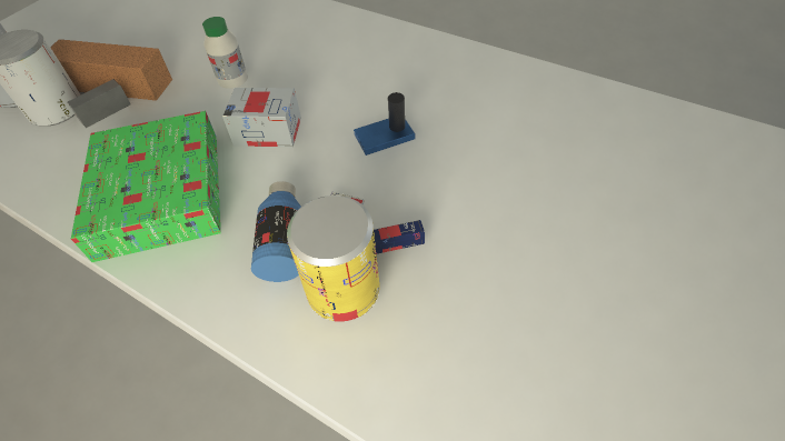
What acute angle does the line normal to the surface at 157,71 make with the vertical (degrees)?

90

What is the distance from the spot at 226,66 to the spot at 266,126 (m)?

0.145

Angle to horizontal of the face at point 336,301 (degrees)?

90

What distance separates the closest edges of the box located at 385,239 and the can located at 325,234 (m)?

0.009

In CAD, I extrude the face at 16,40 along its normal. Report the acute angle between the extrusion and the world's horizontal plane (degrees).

90

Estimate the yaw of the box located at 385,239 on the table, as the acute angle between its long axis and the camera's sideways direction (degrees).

13

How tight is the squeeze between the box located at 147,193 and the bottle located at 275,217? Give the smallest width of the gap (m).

0.047

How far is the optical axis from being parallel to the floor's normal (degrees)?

36

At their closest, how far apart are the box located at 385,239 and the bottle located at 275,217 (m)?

0.064

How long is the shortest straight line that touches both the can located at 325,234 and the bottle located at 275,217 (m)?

0.005

